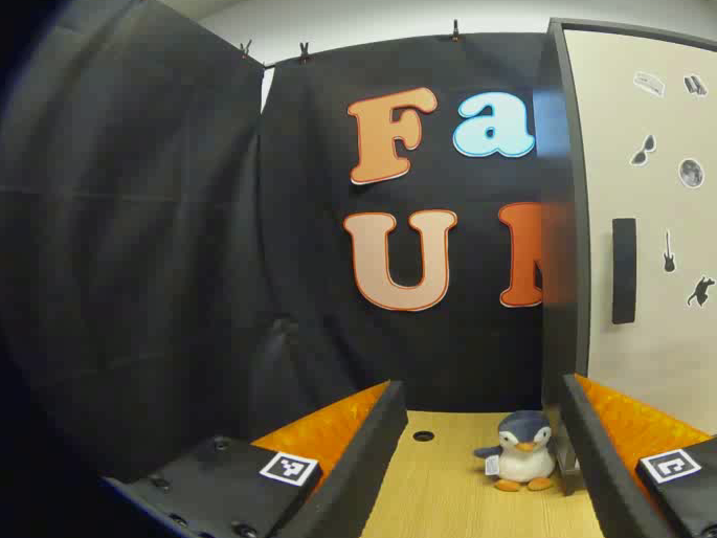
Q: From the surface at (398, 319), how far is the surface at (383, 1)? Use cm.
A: Roughly 131.4 centimeters
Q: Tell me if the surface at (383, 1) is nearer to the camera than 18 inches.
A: No
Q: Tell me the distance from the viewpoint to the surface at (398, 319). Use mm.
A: Roughly 994 millimeters
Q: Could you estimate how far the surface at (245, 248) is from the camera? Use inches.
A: Roughly 36.4 inches
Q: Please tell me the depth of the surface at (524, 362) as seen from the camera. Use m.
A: Roughly 0.885 meters
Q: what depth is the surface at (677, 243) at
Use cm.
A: Roughly 26.5 centimeters
